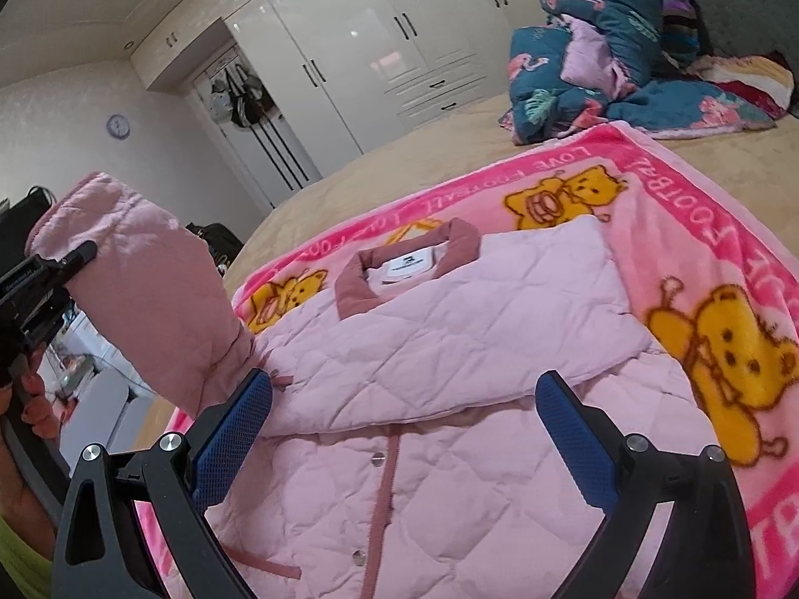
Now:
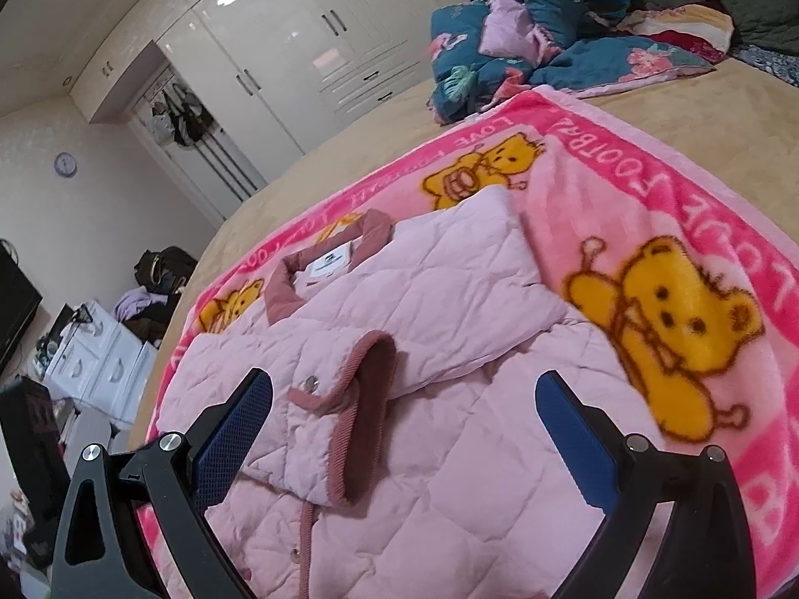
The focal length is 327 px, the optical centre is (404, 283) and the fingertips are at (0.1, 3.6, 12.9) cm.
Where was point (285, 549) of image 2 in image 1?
[348, 550]
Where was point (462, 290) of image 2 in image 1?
[566, 311]
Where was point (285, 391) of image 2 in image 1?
[367, 387]
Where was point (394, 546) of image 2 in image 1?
[479, 551]
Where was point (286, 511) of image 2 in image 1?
[355, 511]
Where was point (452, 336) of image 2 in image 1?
[556, 353]
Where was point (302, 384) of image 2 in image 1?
[399, 382]
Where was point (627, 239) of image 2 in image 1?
[701, 283]
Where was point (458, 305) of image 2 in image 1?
[562, 324]
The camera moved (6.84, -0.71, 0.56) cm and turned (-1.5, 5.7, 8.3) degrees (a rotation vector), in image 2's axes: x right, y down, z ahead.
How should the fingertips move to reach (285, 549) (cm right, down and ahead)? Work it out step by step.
Match in image 1: (348, 550)
Lens distortion: too large to triangulate
Estimated depth ~ 19.5 cm
Right of the camera ~ -10.1 cm
Down from the camera ~ 22.7 cm
Offset = (right, down, depth) - fingertips = (-10.1, 22.7, 19.5) - (0.1, 3.6, 12.9) = (-10.2, 19.1, 6.6) cm
Between the fingers? no
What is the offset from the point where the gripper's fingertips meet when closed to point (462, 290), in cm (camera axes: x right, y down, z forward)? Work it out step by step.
Match in image 1: (566, 311)
Lens distortion: too large to triangulate
Estimated depth ~ 27.2 cm
Right of the camera = (x - centre x) * depth / focal length = (462 - 404) * 27.2 / 327 = 4.8 cm
Down from the camera = (y - centre y) * depth / focal length = (290 - 283) * 27.2 / 327 = 0.6 cm
Offset = (right, down, depth) - fingertips = (4.8, 0.6, 27.2) - (0.1, 3.6, 12.9) = (4.7, -3.0, 14.3) cm
Between the fingers? no
